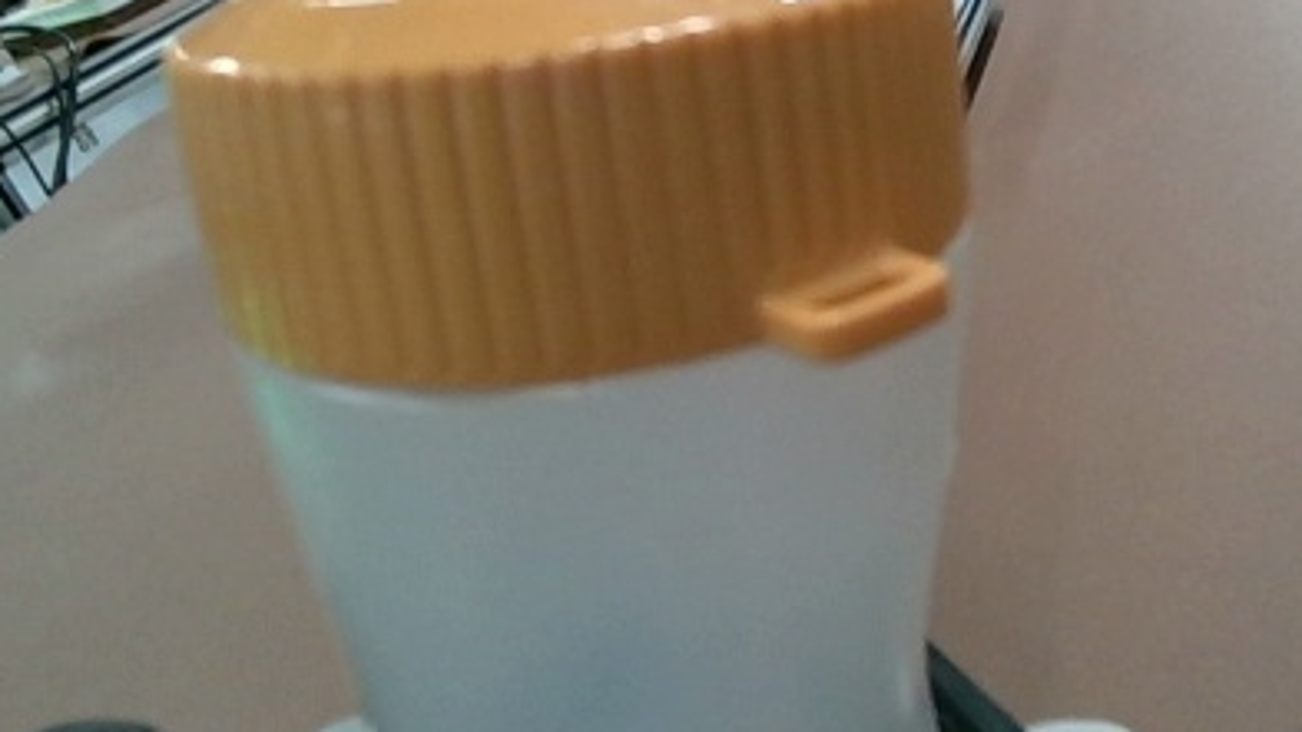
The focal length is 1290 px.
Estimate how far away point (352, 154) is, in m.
0.085
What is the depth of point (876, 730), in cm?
10.7
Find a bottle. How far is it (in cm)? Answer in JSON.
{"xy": [578, 190], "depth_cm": 8.5}
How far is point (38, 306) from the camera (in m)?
0.629
